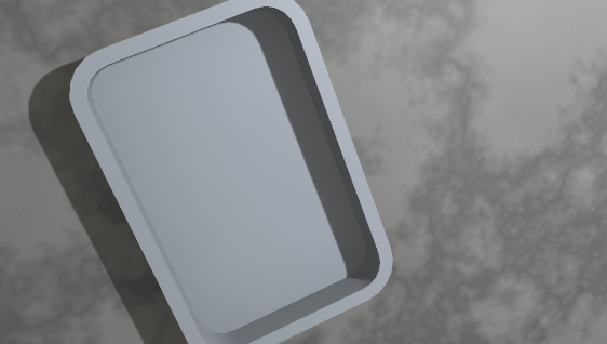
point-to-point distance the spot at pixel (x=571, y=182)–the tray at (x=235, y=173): 22.7 cm
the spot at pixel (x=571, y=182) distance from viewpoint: 41.6 cm
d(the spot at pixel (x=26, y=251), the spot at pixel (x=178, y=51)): 13.6 cm
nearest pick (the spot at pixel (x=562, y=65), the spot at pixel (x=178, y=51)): The spot at pixel (x=178, y=51)
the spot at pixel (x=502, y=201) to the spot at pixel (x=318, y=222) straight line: 12.6 cm
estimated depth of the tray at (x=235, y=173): 35.8 cm
